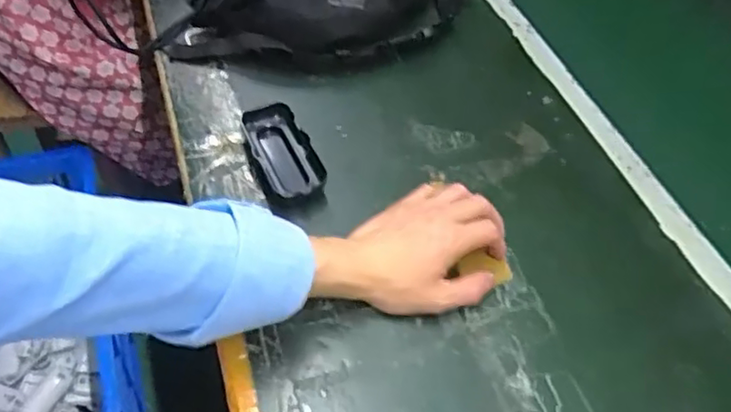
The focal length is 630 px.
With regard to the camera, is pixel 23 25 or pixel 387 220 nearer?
pixel 387 220

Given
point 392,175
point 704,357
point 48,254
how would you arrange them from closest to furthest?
point 48,254, point 704,357, point 392,175

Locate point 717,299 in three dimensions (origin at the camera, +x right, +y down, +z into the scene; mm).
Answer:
(292, 76, 564)

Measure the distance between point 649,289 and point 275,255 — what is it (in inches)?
12.82

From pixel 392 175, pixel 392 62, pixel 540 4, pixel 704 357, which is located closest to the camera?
pixel 704 357

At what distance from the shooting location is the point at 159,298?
36.6cm

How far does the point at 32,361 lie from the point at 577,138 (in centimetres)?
92.7

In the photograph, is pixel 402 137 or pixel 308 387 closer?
pixel 308 387

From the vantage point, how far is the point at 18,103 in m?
0.84

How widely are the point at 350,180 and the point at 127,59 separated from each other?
40.5 cm

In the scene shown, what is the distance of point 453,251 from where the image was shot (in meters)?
0.50

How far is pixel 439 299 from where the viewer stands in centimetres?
50.1

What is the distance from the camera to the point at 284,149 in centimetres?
59.4

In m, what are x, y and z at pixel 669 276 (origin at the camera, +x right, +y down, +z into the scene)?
(0.256, 0.058, 0.566)

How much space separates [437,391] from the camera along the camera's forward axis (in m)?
0.48

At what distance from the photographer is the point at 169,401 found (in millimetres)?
1075

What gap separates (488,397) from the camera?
48.3 cm

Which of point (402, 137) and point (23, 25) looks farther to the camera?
point (23, 25)

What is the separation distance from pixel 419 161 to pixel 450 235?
128 millimetres

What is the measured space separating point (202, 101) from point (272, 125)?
8.6cm

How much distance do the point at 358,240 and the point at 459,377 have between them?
0.13m

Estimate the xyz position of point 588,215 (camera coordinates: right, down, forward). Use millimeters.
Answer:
(199, 7, 590)

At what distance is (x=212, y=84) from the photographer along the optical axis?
25.10 inches
